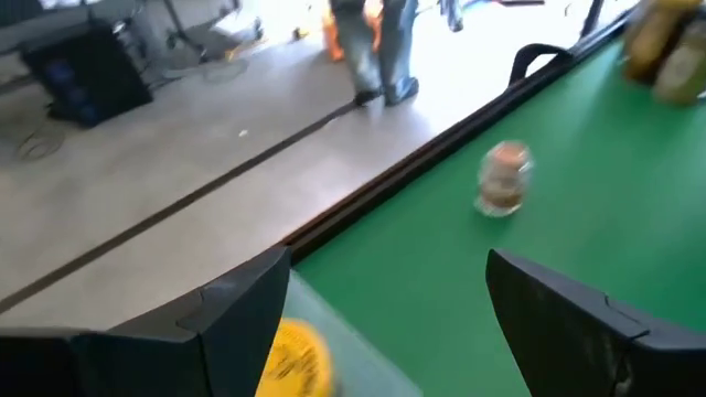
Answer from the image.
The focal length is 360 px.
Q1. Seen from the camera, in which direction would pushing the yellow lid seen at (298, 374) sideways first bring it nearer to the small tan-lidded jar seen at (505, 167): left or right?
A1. Right.

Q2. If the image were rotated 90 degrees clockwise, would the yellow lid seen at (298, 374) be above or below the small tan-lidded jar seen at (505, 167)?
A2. Above.

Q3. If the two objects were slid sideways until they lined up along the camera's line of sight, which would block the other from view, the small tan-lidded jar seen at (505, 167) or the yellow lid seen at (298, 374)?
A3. The yellow lid.

